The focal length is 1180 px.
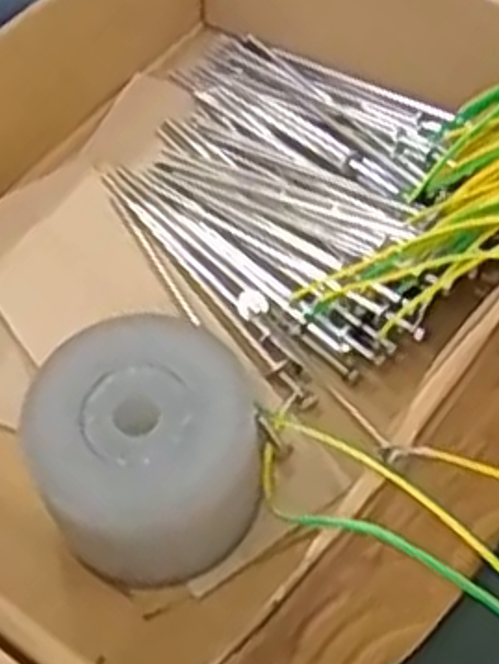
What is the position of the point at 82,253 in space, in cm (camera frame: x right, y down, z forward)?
(-8.0, -3.8, 56.8)

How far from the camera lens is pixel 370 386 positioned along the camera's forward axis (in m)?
0.53

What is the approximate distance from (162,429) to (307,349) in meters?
0.11

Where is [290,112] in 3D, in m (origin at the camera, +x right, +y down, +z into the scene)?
(0.021, -0.115, 0.611)

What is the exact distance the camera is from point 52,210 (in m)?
0.58

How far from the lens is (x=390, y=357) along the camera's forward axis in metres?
0.54

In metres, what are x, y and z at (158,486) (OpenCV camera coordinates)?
(-0.033, 0.056, 0.445)

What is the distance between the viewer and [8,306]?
555 millimetres

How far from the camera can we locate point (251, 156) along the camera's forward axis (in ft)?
1.97

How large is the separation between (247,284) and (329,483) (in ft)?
0.34

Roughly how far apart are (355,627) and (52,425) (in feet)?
0.47

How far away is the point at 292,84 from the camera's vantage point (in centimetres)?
62.0

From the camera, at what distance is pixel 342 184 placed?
57.8cm

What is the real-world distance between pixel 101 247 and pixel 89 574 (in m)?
0.16

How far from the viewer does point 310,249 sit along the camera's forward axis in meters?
0.56

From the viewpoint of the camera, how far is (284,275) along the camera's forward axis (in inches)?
21.72
